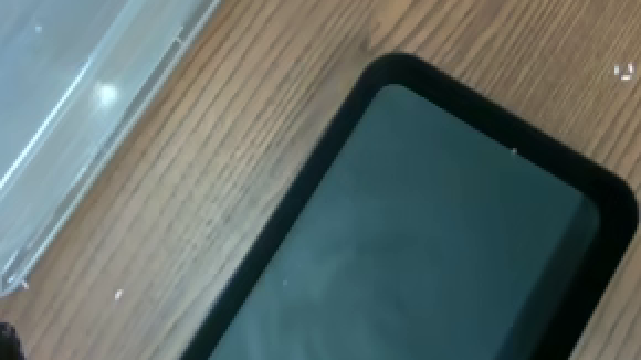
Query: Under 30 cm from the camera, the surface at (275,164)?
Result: no
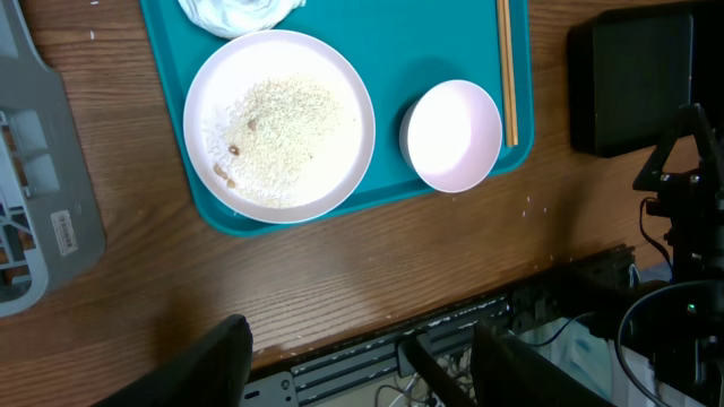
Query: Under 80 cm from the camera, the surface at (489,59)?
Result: yes
